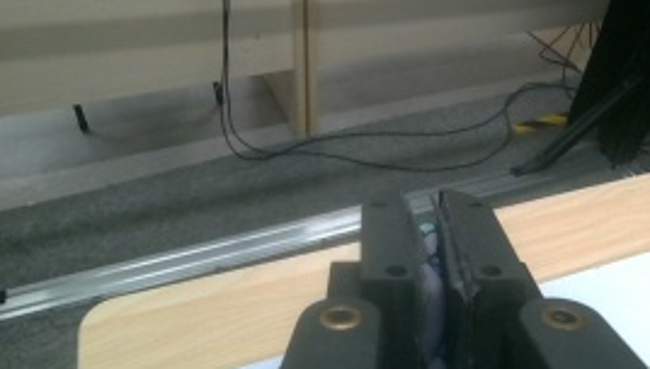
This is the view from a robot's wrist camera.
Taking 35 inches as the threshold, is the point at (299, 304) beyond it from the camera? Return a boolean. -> false
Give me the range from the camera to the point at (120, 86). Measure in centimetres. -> 130.6 centimetres
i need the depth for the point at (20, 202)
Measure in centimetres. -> 140.3 centimetres
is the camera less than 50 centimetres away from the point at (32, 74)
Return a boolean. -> false
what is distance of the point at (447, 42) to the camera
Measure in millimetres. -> 1593 millimetres
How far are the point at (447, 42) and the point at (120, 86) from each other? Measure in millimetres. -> 928 millimetres
